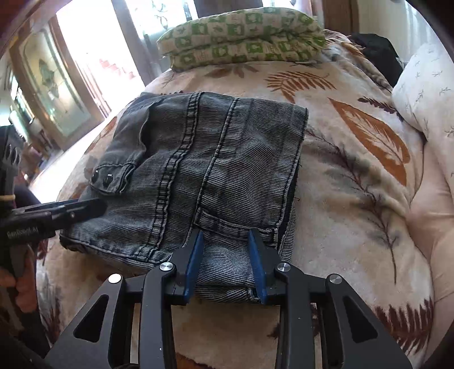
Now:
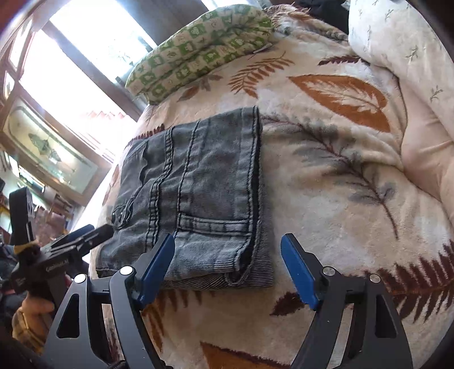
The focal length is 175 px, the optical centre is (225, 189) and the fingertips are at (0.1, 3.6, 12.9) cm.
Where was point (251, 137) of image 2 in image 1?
[298, 140]
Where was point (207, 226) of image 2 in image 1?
[235, 231]
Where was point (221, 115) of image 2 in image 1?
[267, 101]
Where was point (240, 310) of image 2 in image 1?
[231, 324]
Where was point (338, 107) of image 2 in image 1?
[370, 146]
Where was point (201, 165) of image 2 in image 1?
[240, 155]
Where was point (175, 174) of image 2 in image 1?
[201, 156]
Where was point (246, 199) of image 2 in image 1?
[279, 208]
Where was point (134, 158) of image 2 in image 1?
[139, 111]
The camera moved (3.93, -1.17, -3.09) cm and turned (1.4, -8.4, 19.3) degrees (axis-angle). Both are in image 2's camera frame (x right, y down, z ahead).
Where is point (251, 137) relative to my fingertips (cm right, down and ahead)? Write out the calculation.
Match in image 1: (298, 140)
Lens distortion: small
Without the rotation = (298, 140) rotated by (-1.4, 8.4, -19.3) degrees = (307, 114)
Shift in x = 307 - 251 = 56 px
Pixels from centre = 307 - 225 = 82 px
Depth = (focal length * move right - pixels from centre * move ahead) / shift = (175 * 3.93 - 82 * (-3.09)) / 56 = (687.75 - (-253.38)) / 56 = 941.13 / 56 = 16.8 cm
Right of the camera ≈ 2.6 cm
Down from the camera ≈ -5.2 cm
Offset = (right, down, depth) - fingertips = (2.6, -5.2, 16.8) - (0.1, 3.6, 12.9) = (2.5, -8.8, 3.9) cm
Between the fingers? no
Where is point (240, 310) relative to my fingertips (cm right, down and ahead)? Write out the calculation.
Match in image 1: (231, 324)
Lens distortion: too large to triangulate
Estimated depth ≈ 12.3 cm
Right of the camera ≈ 1.3 cm
Down from the camera ≈ 10.4 cm
Offset = (right, down, depth) - fingertips = (1.3, 10.4, 12.3) - (0.1, 3.6, 12.9) = (1.2, 6.8, -0.6) cm
Between the fingers? no
